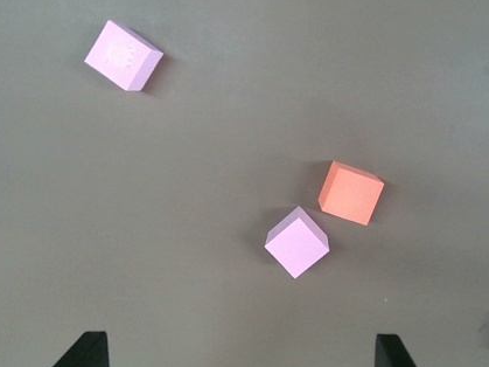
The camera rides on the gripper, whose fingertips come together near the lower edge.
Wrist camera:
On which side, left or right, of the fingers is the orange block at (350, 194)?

It's right for the orange block at (350, 194).

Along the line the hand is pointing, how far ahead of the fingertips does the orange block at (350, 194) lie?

Around 41.4 cm to go.

